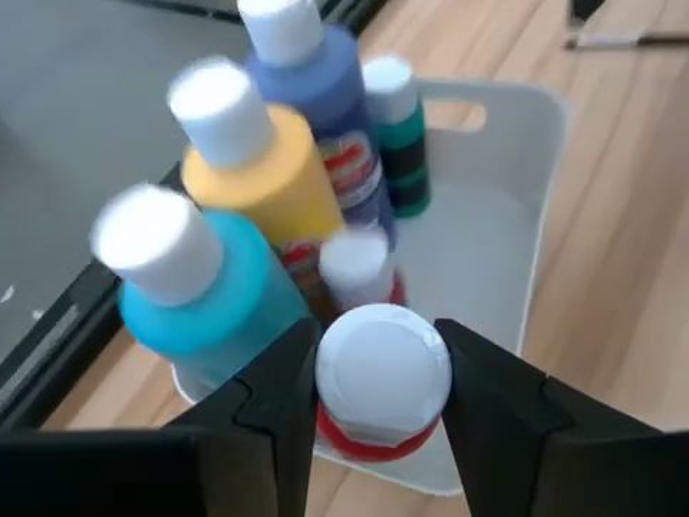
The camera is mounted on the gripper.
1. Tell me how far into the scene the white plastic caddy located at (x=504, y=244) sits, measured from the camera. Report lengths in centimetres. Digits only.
27.8
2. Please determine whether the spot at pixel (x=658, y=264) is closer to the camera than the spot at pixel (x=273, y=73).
no
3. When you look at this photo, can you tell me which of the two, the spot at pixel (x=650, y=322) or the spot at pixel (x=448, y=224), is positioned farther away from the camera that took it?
spot at pixel (x=448, y=224)
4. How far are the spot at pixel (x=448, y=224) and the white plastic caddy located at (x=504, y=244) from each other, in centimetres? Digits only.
3.6
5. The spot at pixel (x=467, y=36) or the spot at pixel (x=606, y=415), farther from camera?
spot at pixel (x=467, y=36)
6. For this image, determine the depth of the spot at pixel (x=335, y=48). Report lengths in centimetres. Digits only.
17.7
